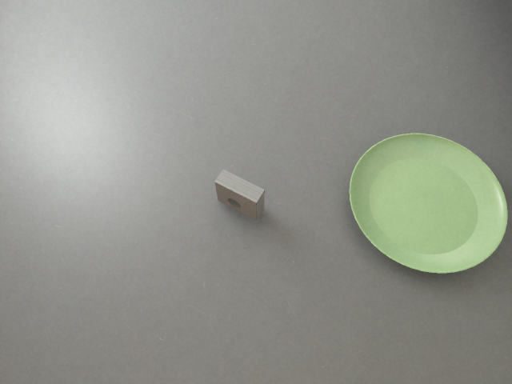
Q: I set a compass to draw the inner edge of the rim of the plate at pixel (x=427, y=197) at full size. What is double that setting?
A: 0.225 m
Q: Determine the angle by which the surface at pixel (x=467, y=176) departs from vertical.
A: 68 degrees
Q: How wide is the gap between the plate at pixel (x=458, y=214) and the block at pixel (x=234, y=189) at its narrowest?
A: 0.125 m
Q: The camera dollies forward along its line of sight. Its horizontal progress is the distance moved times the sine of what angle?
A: 27 degrees
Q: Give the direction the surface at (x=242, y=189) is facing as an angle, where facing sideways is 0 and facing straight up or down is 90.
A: 89 degrees
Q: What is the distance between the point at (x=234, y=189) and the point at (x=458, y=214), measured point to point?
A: 0.336 m
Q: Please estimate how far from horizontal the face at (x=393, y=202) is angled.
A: 0 degrees
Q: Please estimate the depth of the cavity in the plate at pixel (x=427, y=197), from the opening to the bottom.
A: 0.020 m
